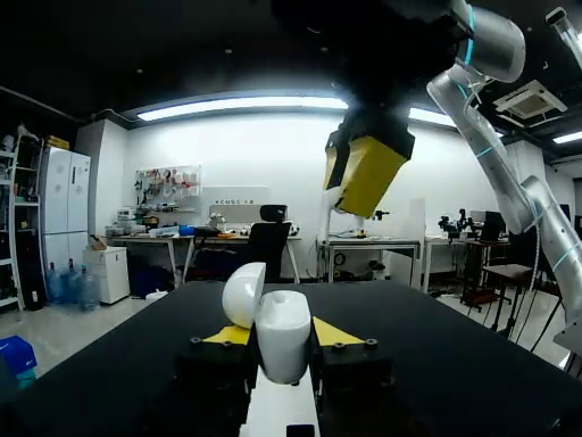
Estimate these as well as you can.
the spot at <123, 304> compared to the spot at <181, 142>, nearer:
The spot at <123, 304>
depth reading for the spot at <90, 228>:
8.3 ft
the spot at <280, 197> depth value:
10.4 ft
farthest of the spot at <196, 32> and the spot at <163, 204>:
The spot at <163, 204>
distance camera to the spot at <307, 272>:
10.2 ft
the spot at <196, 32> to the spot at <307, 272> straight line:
11.4 ft
